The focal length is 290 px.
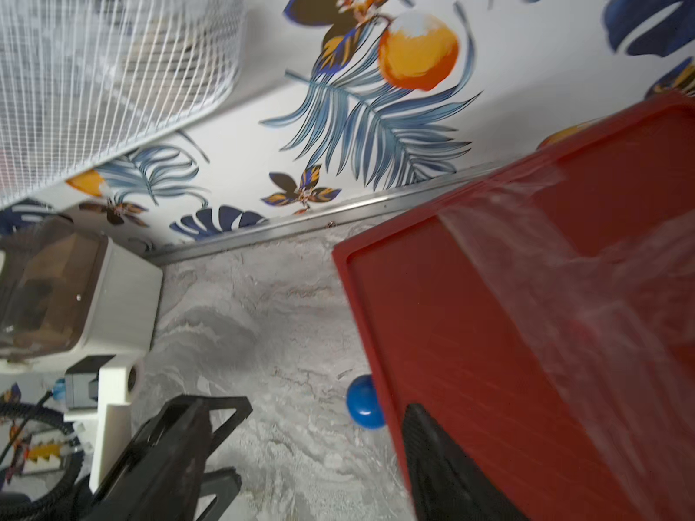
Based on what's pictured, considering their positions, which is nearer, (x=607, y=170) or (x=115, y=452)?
(x=607, y=170)

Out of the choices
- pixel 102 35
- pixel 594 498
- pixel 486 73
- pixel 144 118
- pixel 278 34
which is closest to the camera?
pixel 594 498

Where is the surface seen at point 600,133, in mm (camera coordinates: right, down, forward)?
(138, -66, 183)

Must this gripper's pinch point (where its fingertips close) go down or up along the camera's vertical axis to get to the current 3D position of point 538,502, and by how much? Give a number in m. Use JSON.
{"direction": "down", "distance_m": 0.046}

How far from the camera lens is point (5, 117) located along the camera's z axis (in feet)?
0.619

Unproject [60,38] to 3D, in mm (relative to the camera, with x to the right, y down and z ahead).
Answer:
(-183, -133, 159)

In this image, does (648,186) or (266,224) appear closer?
(648,186)

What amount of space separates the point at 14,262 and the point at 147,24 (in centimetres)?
48.0

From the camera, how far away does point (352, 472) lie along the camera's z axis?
350 mm

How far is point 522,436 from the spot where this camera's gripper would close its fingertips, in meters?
0.106

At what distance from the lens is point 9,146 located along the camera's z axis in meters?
0.205

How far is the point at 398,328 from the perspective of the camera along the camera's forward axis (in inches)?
6.92

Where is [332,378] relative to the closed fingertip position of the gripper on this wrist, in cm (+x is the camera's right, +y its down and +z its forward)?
(-1.1, 9.9, 30.1)

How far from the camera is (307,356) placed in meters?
0.417

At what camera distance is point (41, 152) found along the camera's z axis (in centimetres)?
21.2

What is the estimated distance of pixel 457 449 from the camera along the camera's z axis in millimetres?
81

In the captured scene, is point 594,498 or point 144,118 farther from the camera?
point 144,118

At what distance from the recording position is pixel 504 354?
158mm

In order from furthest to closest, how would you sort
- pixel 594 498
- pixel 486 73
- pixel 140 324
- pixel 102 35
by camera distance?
pixel 140 324, pixel 486 73, pixel 102 35, pixel 594 498

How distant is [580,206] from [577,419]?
9.9 cm

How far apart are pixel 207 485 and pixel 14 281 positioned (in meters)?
0.440

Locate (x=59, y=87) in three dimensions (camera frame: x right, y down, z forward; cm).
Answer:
(-20.6, -11.6, 17.9)

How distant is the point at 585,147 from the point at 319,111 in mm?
272

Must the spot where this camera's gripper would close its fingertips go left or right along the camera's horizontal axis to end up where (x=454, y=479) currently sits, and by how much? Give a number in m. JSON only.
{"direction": "right", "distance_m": 0.037}

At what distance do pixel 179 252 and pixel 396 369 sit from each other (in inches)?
22.47

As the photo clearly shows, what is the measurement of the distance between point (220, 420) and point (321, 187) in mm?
360

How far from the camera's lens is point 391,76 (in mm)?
333
